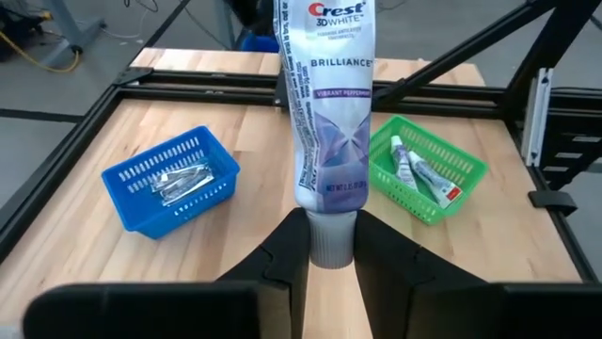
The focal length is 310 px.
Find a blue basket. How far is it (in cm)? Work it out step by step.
Location: (153, 219)
Edges: (117, 210), (231, 157)
Size in the image = √((231 - 117)² + (210 - 157)²) = 126 px
Physical size ≈ 15.3 cm
Distance = focal length × physical size / size in the image = 310 × 15.3 / 126 = 37.6 cm
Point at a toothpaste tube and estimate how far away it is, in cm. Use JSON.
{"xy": [324, 31], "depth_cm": 8.4}
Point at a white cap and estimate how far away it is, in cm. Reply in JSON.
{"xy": [331, 226], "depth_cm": 9.5}
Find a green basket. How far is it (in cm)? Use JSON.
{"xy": [454, 164], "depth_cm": 44.2}
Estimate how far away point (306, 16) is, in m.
0.084
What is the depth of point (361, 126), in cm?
8.9
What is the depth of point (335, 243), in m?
0.097
